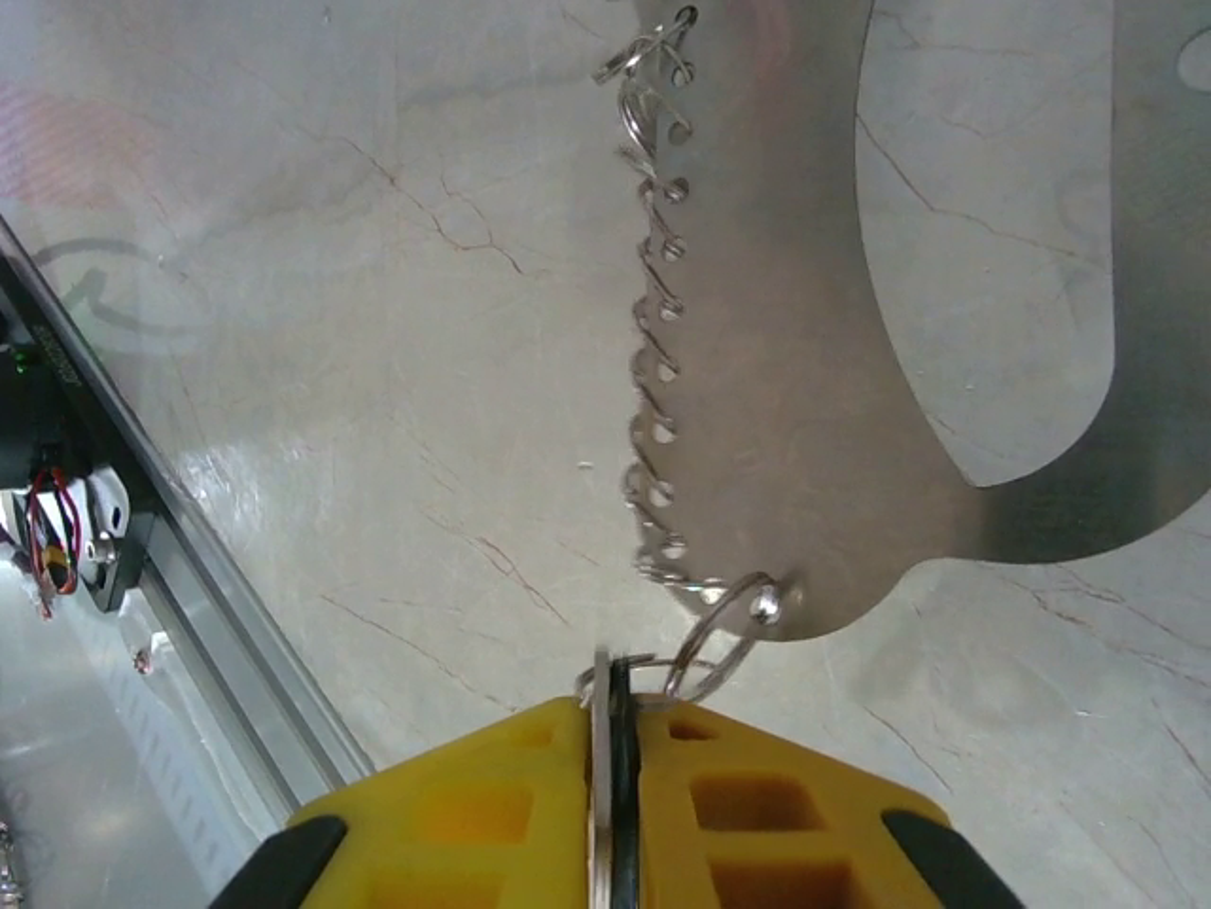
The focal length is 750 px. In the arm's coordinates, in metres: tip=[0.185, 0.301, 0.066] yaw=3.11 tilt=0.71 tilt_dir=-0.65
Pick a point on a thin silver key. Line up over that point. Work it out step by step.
Thin silver key: at (602, 758)
Spot straight below the gripper: (779, 627)
Offset right in the picture ≈ 0.010 m, after correcting for the viewing angle (in raw pixels, the point is left of the landing spot)
Offset up in the picture ≈ 0.006 m, after correcting for the viewing angle (in raw pixels, the point is below the landing spot)
Picture right, in the arm's axes = (cos(yaw), sin(yaw)) = (cos(3.11), sin(3.11)) = (-1.000, 0.032)
Picture up, in the arm's axes = (-sin(yaw), cos(yaw)) = (-0.032, -1.000)
Move = offset right · picture right + offset up · picture up = 0.010 · (-1.000, 0.032) + 0.006 · (-0.032, -1.000) = (-0.010, -0.006) m
Goal = tip + move = (0.185, 0.301) + (-0.010, -0.006) = (0.175, 0.295) m
Length of the move = √((-0.010)² + (-0.006)²) = 0.012 m
Lined up before moving (within 0.02 m)? 0.012 < 0.02, so yes
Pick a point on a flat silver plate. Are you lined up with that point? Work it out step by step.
Flat silver plate: at (795, 322)
Spot straight below the gripper: (779, 627)
Offset right in the picture ≈ 0.003 m
Offset up in the picture ≈ 0.056 m
Picture right, in the arm's axes = (cos(yaw), sin(yaw)) = (cos(3.11), sin(3.11)) = (-1.000, 0.032)
Picture up, in the arm's axes = (-sin(yaw), cos(yaw)) = (-0.032, -1.000)
Move = offset right · picture right + offset up · picture up = 0.003 · (-1.000, 0.032) + 0.056 · (-0.032, -1.000) = (-0.005, -0.056) m
Goal = tip + move = (0.185, 0.301) + (-0.005, -0.056) = (0.180, 0.245) m
Length of the move = √((-0.005)² + (-0.056)²) = 0.056 m
Lined up (within 0.02 m)? 0.056 ≥ 0.02, so no
